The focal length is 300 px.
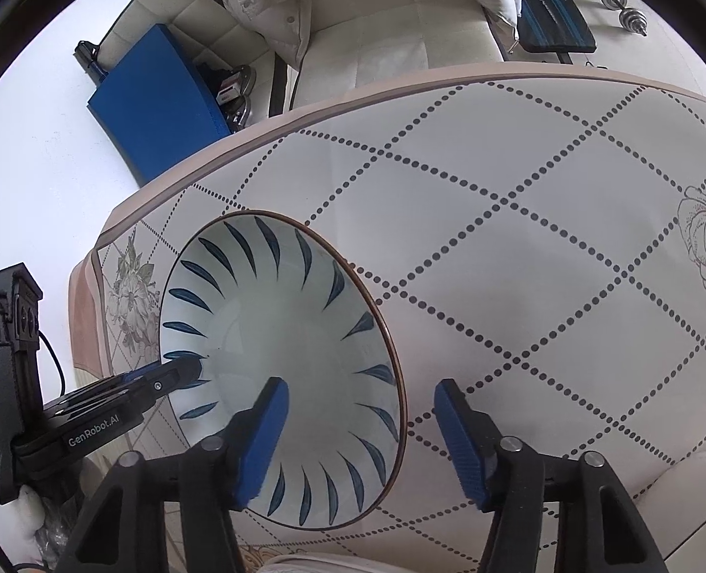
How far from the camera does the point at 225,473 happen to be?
0.063 metres

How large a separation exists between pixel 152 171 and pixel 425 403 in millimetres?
850

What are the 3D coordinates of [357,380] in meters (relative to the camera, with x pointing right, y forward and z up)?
(0.002, 0.144, -0.046)

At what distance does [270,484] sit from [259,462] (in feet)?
0.379

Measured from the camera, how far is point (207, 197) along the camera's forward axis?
7.83 inches

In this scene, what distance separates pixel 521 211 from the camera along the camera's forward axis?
4.37 inches

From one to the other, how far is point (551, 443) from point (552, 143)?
0.447 ft

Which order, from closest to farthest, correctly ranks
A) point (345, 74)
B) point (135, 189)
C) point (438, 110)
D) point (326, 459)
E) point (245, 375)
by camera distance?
point (438, 110) < point (326, 459) < point (245, 375) < point (345, 74) < point (135, 189)

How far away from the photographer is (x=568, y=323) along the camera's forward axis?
0.335 feet

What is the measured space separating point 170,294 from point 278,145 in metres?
0.120

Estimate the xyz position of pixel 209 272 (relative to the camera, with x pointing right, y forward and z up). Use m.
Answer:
(-0.091, 0.176, 0.010)

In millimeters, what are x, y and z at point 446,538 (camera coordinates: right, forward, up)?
(53, 122, -144)

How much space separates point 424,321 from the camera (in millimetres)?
131

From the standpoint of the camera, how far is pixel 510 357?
0.114 metres

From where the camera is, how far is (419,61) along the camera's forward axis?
42.6cm

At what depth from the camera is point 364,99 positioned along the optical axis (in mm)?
146

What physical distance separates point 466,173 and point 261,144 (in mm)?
131

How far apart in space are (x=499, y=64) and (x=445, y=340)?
0.496 ft

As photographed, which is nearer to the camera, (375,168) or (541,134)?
(541,134)

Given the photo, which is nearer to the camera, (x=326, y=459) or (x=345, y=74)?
(x=326, y=459)

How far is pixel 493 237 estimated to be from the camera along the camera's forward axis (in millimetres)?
117

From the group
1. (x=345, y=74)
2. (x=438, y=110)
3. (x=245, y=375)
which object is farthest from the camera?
(x=345, y=74)

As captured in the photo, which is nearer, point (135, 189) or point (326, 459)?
point (326, 459)
